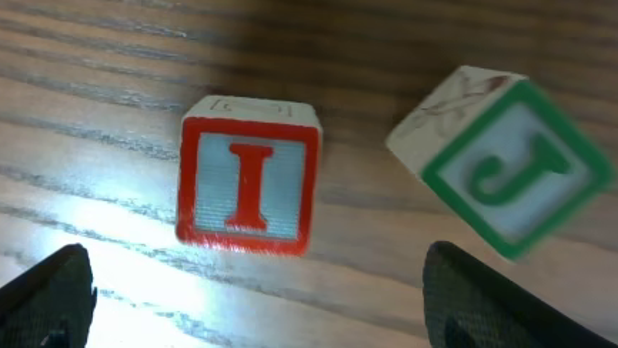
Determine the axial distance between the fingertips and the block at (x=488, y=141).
13 millimeters
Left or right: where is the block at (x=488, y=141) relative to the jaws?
right
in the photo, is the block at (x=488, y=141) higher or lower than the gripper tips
higher
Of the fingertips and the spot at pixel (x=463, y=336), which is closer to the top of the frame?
the fingertips
